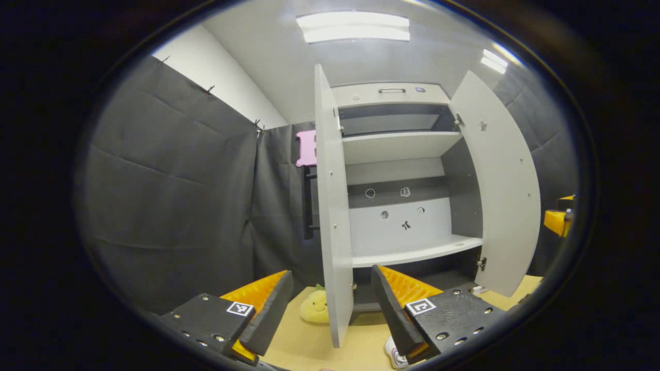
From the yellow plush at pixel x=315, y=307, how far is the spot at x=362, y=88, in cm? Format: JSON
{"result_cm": 103.7}
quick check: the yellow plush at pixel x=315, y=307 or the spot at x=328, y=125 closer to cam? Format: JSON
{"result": "spot at x=328, y=125"}
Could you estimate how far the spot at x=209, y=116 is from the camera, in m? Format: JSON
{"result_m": 0.894}
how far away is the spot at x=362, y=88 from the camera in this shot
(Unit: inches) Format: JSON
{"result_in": 21.9}
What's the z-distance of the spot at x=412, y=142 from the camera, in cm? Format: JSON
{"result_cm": 57.7}
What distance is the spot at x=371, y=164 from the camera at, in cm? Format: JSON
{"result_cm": 74.4}
